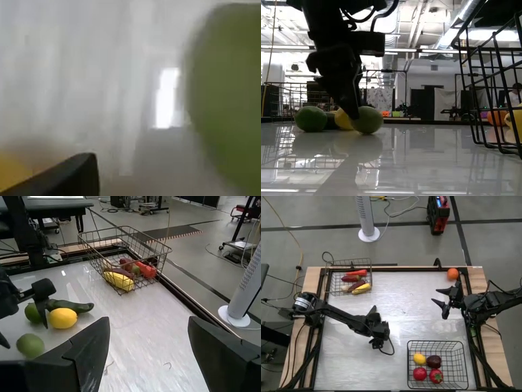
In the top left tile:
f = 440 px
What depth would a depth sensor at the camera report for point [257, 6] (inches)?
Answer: 5
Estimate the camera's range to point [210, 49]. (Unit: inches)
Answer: 5
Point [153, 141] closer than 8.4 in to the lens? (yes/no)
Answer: Yes
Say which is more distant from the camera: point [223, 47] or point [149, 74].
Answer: point [149, 74]
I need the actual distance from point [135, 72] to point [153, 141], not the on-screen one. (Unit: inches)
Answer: 1
